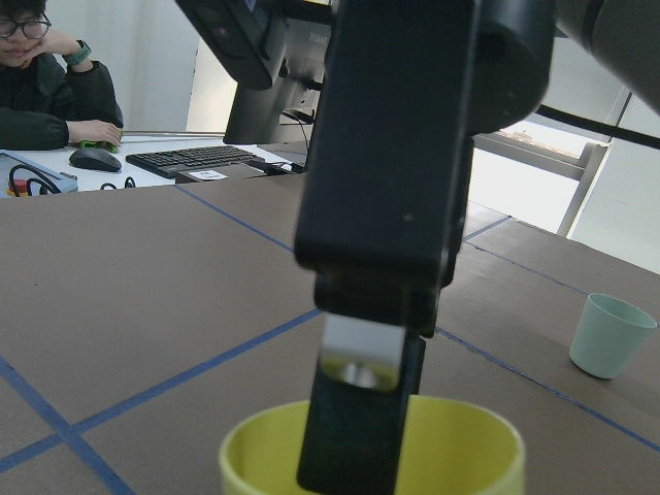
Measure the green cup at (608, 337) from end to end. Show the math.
Actual size ~ 10.1 cm
Edge pixels: (591, 374), (626, 303)
Size in the image = sqrt((626 - 591)**2 + (374 - 303)**2) = 79 px
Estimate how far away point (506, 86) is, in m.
0.142
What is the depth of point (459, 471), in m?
0.140
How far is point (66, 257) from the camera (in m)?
0.525
